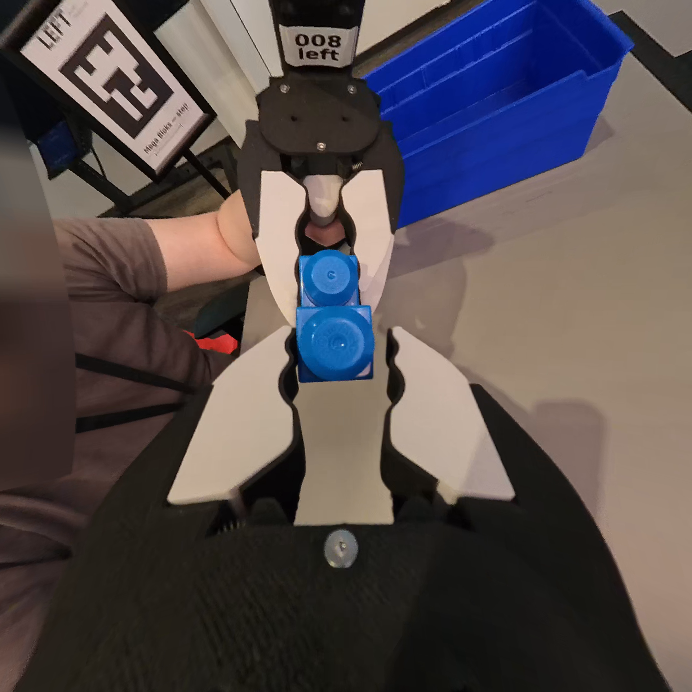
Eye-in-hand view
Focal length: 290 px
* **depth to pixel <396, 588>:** 1.8 inches
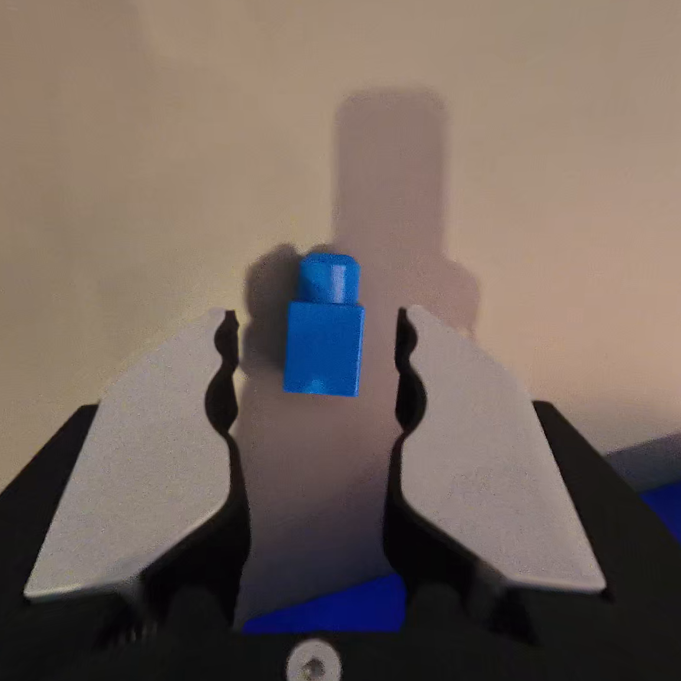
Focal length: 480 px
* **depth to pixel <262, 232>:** 8.5 inches
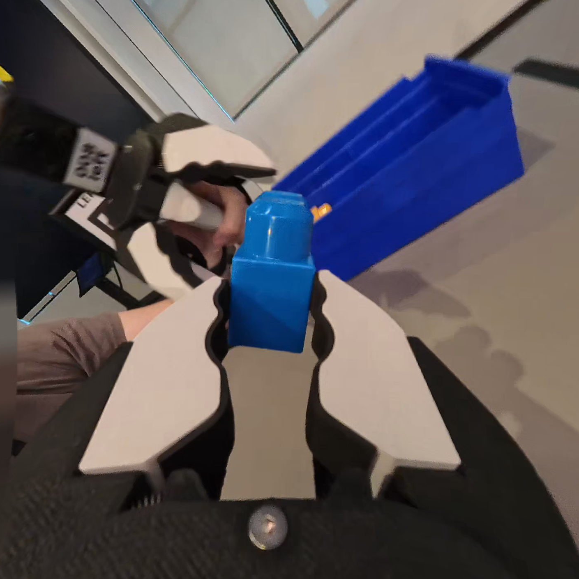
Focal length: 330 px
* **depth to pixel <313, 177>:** 21.6 inches
